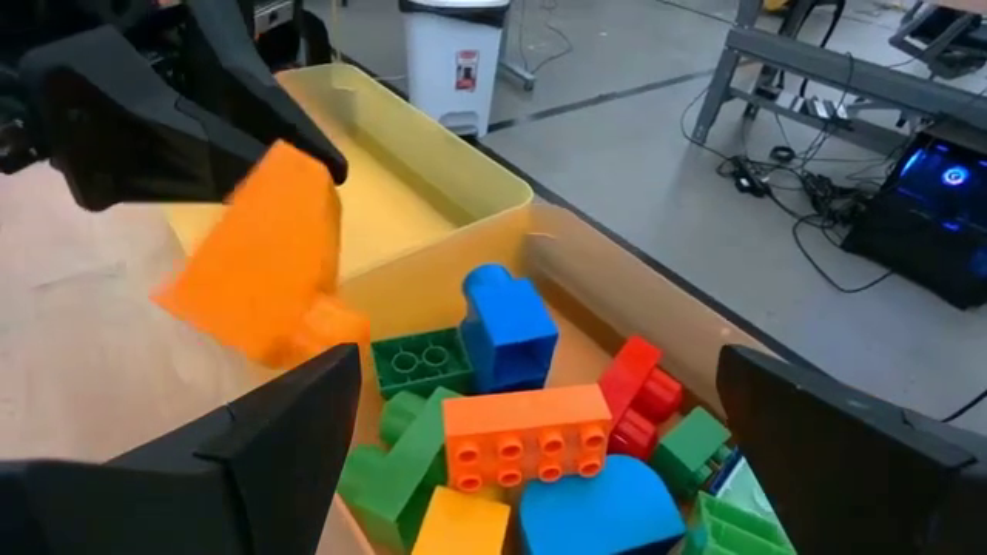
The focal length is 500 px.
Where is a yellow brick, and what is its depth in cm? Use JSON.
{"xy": [464, 526], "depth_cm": 19.1}
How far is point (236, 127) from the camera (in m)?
0.183
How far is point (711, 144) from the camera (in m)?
2.506
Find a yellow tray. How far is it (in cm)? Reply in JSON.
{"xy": [426, 185], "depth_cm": 39.5}
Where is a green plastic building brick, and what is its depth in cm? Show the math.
Position in the image: (389, 478)
Edge pixels: (372, 445), (443, 482)
Span in pixels = sqrt((443 - 372)^2 + (482 - 445)^2) = 80 px
Actual span ≈ 3.5 cm
Depth = focal length * actual span / span in pixels = 500 * 3.5 / 80 = 21.9 cm
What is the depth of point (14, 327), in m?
0.275
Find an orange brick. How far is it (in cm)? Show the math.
Position in the image: (526, 433)
Edge pixels: (447, 446), (609, 430)
Span in pixels = sqrt((609 - 447)^2 + (446 - 430)^2) = 163 px
Actual span ≈ 6.2 cm
Depth = focal length * actual span / span in pixels = 500 * 6.2 / 163 = 19.0 cm
